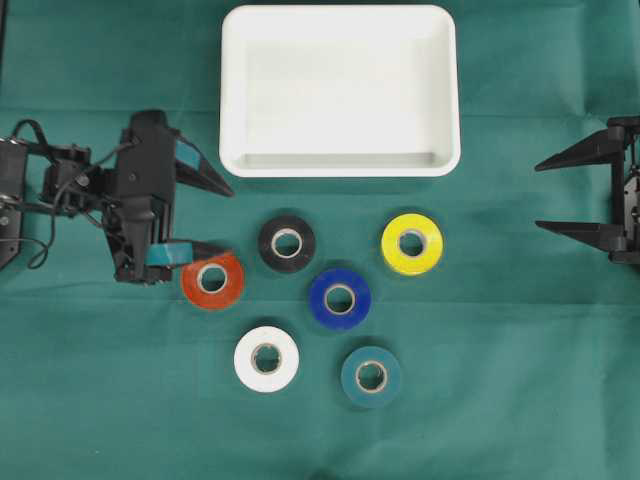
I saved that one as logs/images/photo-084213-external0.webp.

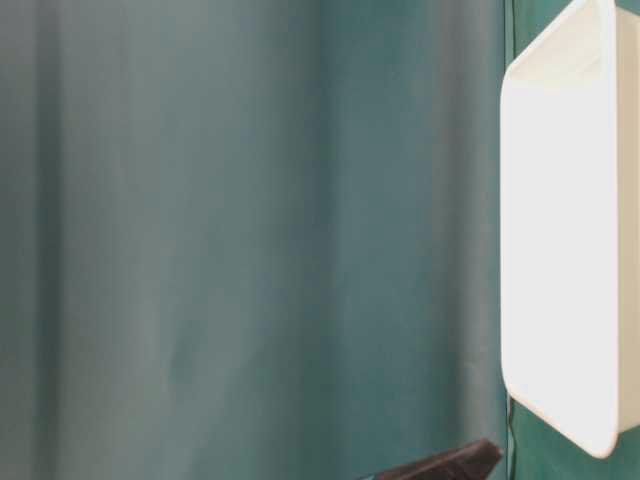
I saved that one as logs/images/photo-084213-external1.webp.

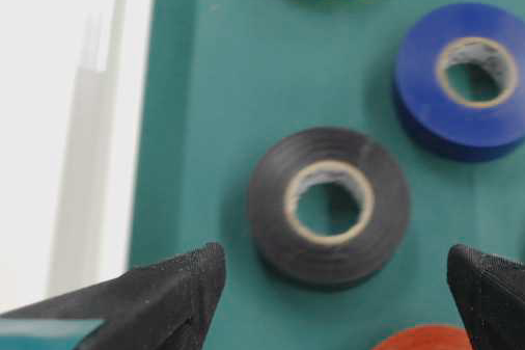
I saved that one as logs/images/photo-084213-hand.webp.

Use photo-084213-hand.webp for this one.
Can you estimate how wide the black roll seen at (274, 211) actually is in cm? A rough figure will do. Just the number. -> 7
